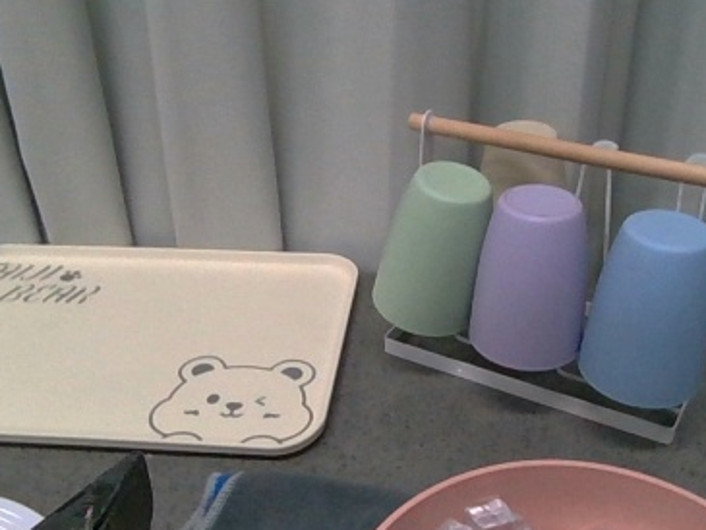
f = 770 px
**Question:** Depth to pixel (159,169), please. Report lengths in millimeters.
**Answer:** 732

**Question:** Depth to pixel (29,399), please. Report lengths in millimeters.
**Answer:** 579

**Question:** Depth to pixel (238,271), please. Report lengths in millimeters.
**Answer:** 736

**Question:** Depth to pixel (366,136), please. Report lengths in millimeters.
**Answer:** 670

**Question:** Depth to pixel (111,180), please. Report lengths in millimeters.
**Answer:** 736

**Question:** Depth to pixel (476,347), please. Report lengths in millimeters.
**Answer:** 526

